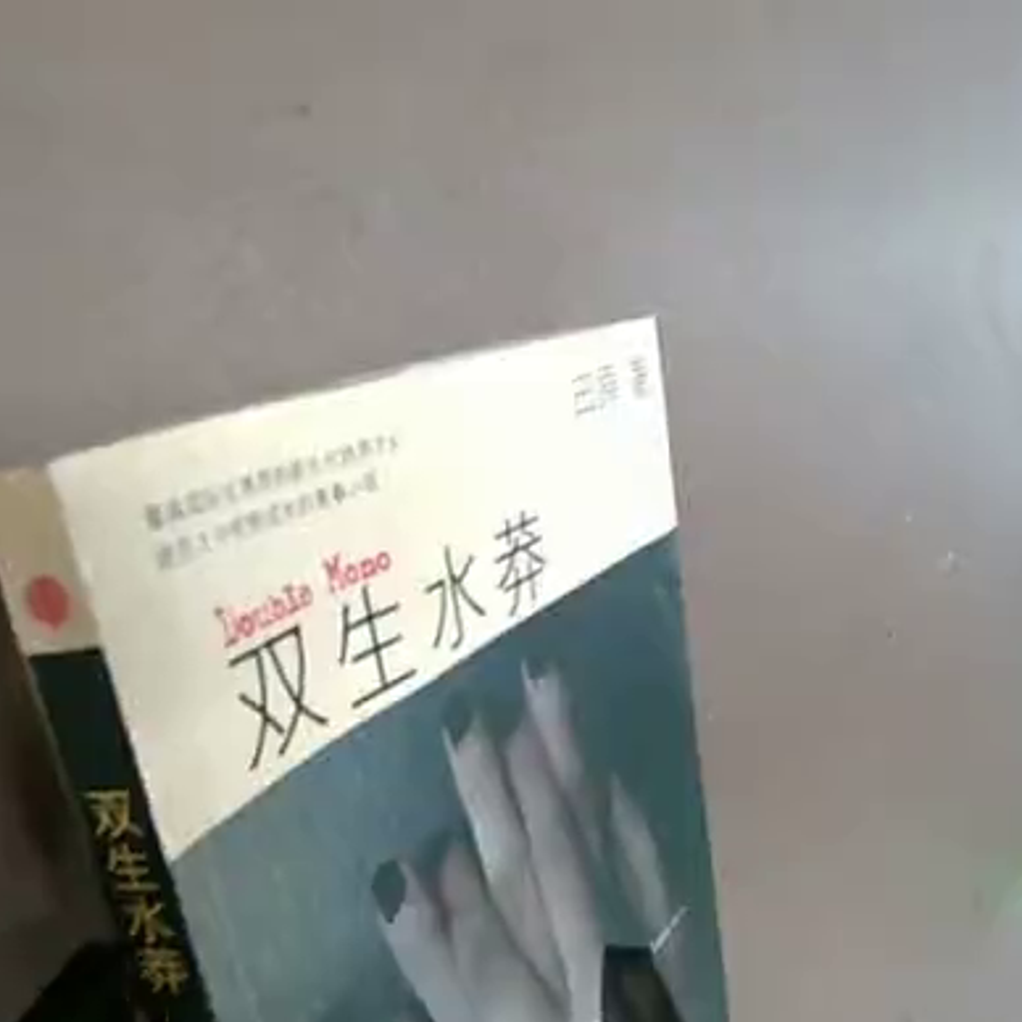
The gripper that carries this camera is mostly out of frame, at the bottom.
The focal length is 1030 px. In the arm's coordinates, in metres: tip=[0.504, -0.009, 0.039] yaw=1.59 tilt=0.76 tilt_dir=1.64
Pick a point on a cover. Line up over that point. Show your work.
Cover: at (422, 767)
Spot straight below the gripper: (365, 974)
Offset right in the picture ≈ 0.018 m
Offset up in the picture ≈ 0.029 m
Picture right, in the arm's axes = (cos(yaw), sin(yaw)) = (cos(1.59), sin(1.59)) = (-0.019, 1.000)
Picture up, in the arm's axes = (-sin(yaw), cos(yaw)) = (-1.000, -0.019)
Move = offset right × picture right + offset up × picture up = 0.018 × (-0.019, 1.000) + 0.029 × (-1.000, -0.019) = (-0.029, 0.017) m
New position = tip + move = (0.504, -0.009) + (-0.029, 0.017) = (0.475, 0.008) m
Distance to move = √((-0.029)² + 0.017²) = 0.034 m
Lined up to begin with (within 0.02 m)? 0.034 ≥ 0.02, so no
